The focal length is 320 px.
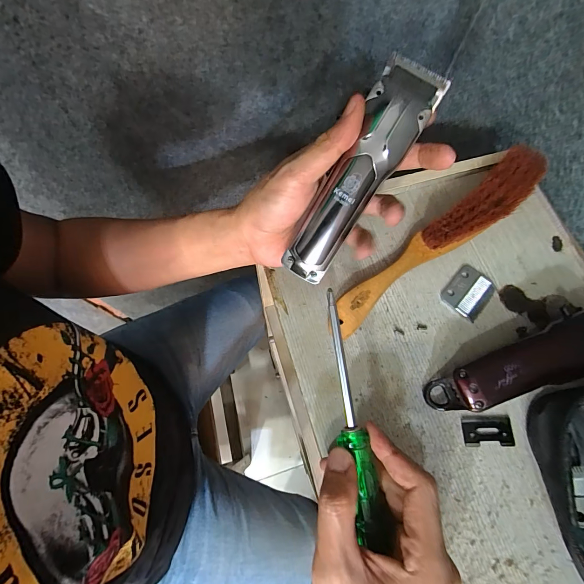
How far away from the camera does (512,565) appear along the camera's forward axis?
0.239 meters

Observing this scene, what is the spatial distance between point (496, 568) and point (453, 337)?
17.0 centimetres

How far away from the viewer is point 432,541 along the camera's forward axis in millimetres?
177

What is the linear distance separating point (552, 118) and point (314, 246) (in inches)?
12.19

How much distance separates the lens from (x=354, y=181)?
0.230 metres

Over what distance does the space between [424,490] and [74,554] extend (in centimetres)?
24.2

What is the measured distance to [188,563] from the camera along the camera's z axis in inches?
18.88

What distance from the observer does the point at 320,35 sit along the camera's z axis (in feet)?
1.350

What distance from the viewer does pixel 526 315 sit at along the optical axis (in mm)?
300

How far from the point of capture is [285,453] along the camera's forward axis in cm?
108.6

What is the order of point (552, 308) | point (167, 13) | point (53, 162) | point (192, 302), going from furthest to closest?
point (192, 302), point (53, 162), point (167, 13), point (552, 308)

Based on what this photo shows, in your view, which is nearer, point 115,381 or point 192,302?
point 115,381

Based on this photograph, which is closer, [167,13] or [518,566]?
[518,566]

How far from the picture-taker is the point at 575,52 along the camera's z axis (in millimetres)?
305

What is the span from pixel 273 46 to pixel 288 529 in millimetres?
734

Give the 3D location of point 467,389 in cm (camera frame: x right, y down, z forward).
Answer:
(13.4, 7.4, 24.7)

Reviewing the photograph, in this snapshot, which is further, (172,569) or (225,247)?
(172,569)

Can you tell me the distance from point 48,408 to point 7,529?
0.243ft

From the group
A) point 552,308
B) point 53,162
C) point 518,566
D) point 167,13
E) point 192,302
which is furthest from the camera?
point 192,302

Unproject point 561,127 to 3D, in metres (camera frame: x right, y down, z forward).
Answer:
(0.279, -0.170, 0.336)

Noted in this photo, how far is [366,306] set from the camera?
11.35 inches

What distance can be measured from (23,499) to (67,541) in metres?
0.046

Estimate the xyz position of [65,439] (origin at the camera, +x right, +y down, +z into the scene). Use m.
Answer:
(-0.181, 0.118, 0.260)
